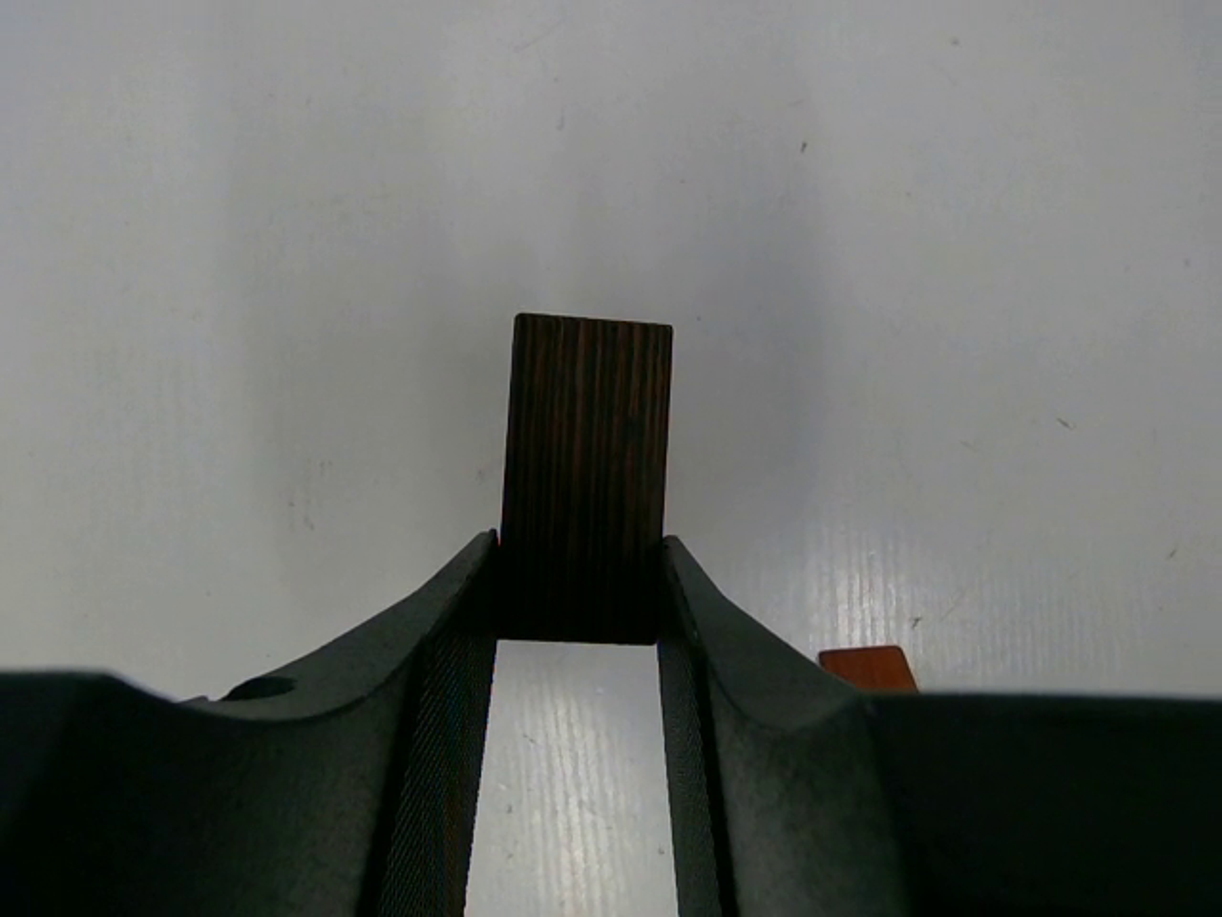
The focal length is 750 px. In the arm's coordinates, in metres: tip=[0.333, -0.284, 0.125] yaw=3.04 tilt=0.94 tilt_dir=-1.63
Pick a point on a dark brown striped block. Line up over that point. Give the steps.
Dark brown striped block: pixel (583, 505)
Where the gripper would land: (578, 552)
Offset right in the picture ≈ 0.002 m
Offset up in the picture ≈ 0.009 m
Picture right, in the arm's axes = (cos(yaw), sin(yaw)) = (cos(3.04), sin(3.04)) = (-0.995, 0.101)
Picture up, in the arm's axes = (-sin(yaw), cos(yaw)) = (-0.101, -0.995)
Move = offset right × picture right + offset up × picture up = 0.002 × (-0.995, 0.101) + 0.009 × (-0.101, -0.995) = (-0.003, -0.009) m
Target = tip + move = (0.333, -0.284) + (-0.003, -0.009) = (0.330, -0.293) m
Distance to move = √((-0.003)² + (-0.009)²) = 0.009 m
Lined up before the move (within 0.02 m)? 0.009 < 0.02, so yes
